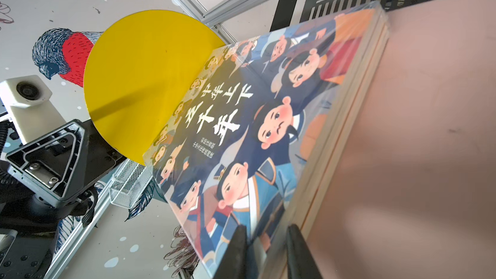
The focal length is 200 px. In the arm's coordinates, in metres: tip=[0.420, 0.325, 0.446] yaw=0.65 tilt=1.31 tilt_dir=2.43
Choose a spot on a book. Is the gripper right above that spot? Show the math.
Book: at (243, 154)
Where the gripper would land: (264, 234)
Offset right in the image ≈ -0.013 m
Offset up in the image ≈ 0.045 m
Image right, in the arm's axes = (cos(yaw), sin(yaw)) = (cos(0.65), sin(0.65)) = (0.796, 0.605)
Image up, in the arm's axes = (-sin(yaw), cos(yaw)) = (-0.605, 0.796)
Move = offset right × image right + offset up × image up = -0.013 × (0.796, 0.605) + 0.045 × (-0.605, 0.796) = (-0.038, 0.028) m
New position = tip + move = (0.420, 0.325) + (-0.038, 0.028) = (0.382, 0.353) m
Length of the move = √((-0.038)² + 0.028²) = 0.047 m
Lined up (within 0.02 m)? 0.047 ≥ 0.02, so no
